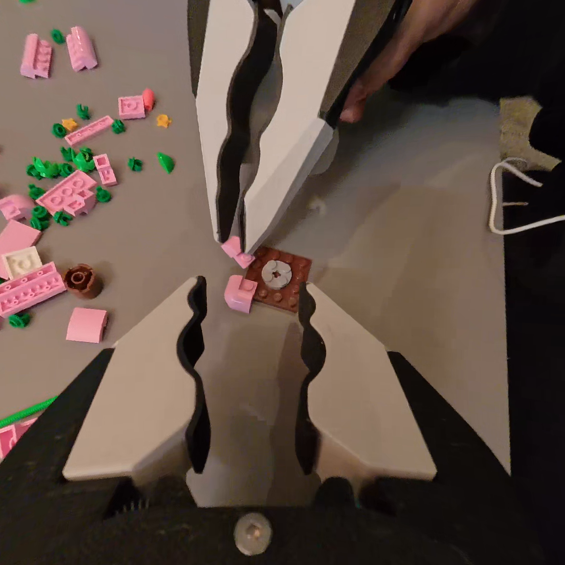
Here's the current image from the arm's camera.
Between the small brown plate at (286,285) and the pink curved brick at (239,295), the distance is 0.027 meters.
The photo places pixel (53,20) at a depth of 0.253 meters.
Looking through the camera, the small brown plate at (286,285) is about 0.175 meters away.
